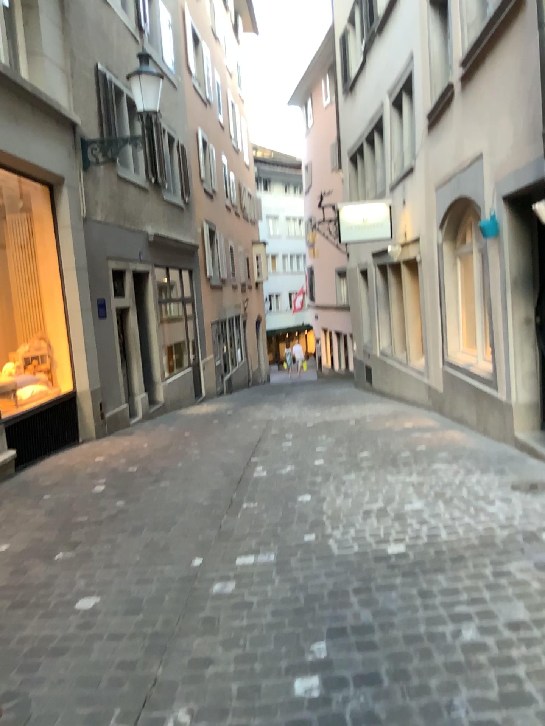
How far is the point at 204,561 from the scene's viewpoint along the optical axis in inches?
137

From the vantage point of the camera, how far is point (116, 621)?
2.79 meters

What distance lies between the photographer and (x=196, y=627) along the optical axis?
2.70m

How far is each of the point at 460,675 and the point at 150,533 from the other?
239 centimetres

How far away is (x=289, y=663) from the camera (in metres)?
2.34

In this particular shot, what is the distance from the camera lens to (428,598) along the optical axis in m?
2.74

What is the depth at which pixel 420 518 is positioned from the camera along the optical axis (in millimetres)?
3779

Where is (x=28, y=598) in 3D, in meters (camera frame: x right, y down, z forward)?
(-1.24, 1.25, 3.06)

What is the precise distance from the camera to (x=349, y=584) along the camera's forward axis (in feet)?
9.75

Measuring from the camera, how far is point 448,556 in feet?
10.4

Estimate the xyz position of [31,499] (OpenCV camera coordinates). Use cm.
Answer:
(-200, 120, 499)

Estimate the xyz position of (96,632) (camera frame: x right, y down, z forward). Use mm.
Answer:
(-785, 1247, 2691)

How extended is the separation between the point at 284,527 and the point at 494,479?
65.6 inches

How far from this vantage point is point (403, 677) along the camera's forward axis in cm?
217

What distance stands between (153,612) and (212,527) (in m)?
1.22
